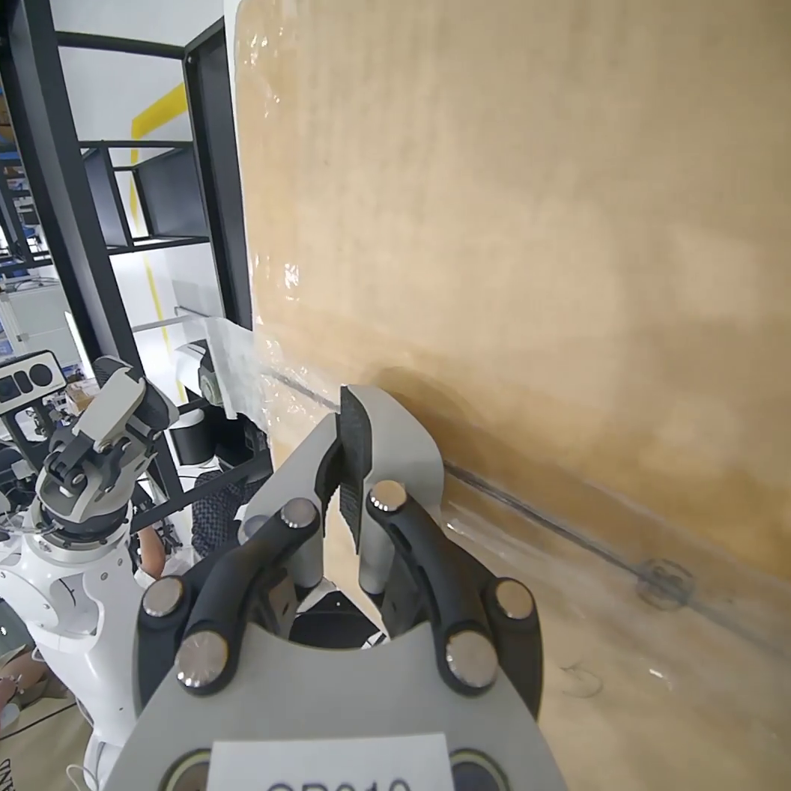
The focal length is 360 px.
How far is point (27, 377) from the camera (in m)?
0.256
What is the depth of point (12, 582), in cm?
26.7
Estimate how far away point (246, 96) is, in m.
0.108
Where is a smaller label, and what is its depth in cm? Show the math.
Location: (389, 762)
Endpoints: (210, 762), (449, 762)
Size in pixels = 449 − 210 = 239 px
True size ≈ 3.1 cm
Distance from the camera = focal length × true size / size in pixels = 360 × 3.1 / 239 = 4.7 cm
